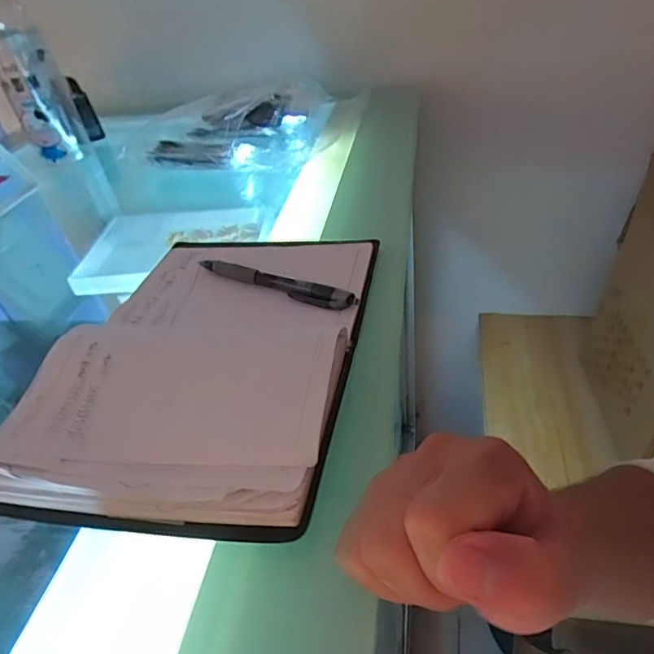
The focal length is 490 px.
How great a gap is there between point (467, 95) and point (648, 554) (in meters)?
0.739

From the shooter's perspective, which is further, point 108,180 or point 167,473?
point 108,180

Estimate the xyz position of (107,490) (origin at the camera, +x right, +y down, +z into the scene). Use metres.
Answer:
(-0.100, 0.076, 0.226)

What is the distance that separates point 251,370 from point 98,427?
8.2 cm

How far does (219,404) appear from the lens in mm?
256

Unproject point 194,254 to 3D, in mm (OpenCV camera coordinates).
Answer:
(-105, -56, 412)

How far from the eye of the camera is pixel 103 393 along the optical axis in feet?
0.891

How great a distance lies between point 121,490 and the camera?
0.225 metres

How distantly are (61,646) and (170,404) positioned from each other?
17.75 inches

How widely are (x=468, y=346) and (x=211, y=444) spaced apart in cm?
117.8

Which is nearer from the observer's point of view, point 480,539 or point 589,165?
point 480,539

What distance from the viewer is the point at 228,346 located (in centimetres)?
28.4

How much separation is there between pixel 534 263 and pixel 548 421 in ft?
1.560

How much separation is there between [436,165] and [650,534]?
836mm

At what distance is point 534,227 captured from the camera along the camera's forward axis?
3.490ft

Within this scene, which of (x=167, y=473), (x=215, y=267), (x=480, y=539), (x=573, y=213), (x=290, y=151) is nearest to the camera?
(x=480, y=539)

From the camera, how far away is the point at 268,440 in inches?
9.19

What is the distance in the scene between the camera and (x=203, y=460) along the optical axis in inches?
9.07

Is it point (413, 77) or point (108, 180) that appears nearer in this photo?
point (413, 77)

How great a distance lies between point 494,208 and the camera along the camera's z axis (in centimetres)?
103.7

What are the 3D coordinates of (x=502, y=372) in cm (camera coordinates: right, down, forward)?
(32.8, 8.6, 89.4)

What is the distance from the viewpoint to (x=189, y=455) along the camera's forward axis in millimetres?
234

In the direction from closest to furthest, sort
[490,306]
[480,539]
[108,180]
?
[480,539]
[108,180]
[490,306]
